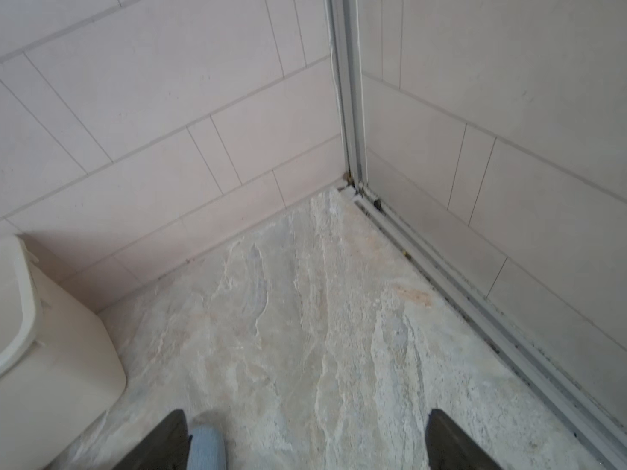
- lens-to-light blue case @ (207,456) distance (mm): 290
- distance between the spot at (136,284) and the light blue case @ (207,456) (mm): 331
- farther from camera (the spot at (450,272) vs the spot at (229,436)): spot at (450,272)
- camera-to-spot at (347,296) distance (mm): 417
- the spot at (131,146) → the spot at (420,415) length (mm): 484
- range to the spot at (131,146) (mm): 400
